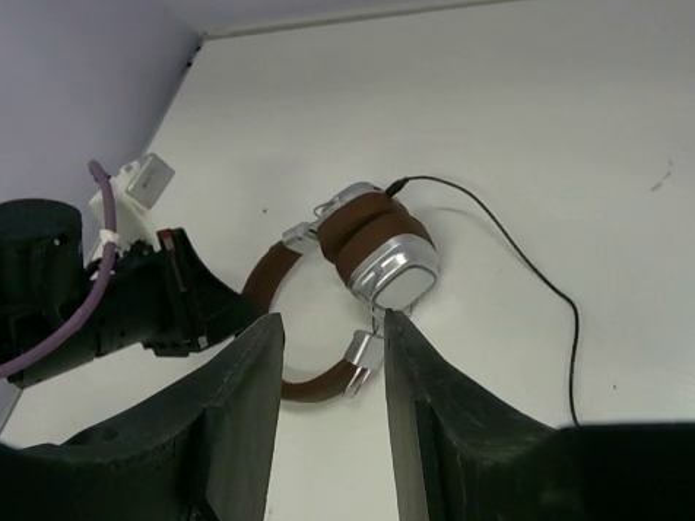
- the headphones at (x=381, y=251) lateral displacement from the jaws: right 2.7 cm
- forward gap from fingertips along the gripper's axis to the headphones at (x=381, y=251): 18.8 cm
